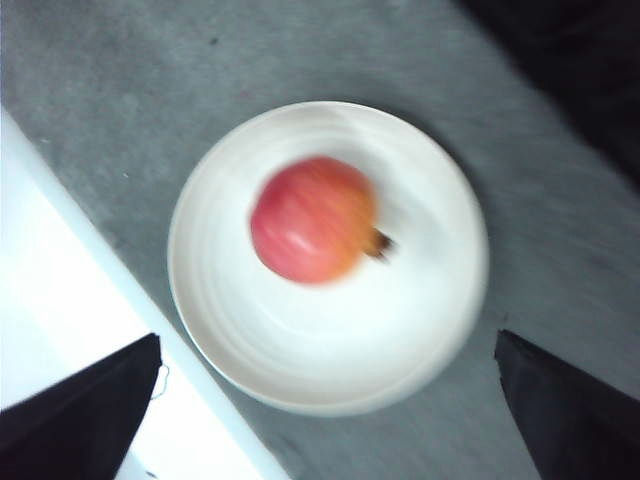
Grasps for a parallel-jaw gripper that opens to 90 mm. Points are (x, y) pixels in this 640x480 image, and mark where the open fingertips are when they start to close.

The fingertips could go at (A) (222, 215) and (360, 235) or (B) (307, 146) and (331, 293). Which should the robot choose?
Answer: B

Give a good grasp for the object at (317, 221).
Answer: [[288, 151], [344, 292]]

